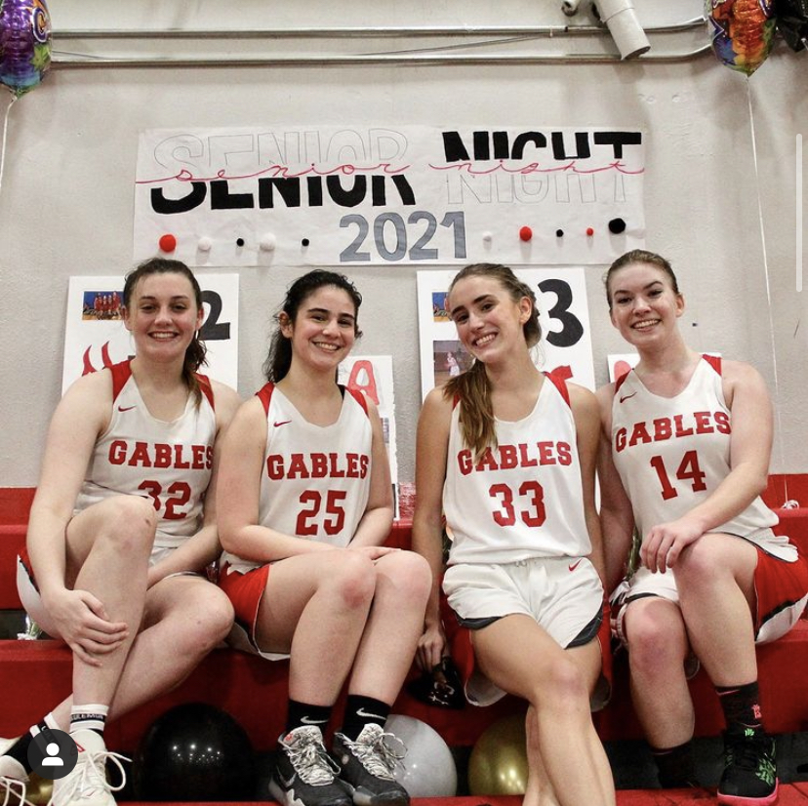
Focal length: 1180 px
Q: Check which of the white basketball jersey at (682, 455) and the black balloon on floor at (194, 757) is farther from the camera.
A: the white basketball jersey
Q: I'm curious how long the white poster board at (387, 195) is.
A: about 1.74 meters
Q: How far should the jaws open to grab the black sock at (741, 707)?
A: about 0.08 meters
Q: Across, is the black balloon on floor at (194, 757) bigger than 0.1 meters?
A: yes
Q: Which sits closer to the camera, the white poster board at (387, 195) or the black sock at (741, 707), in this frame?
A: the black sock
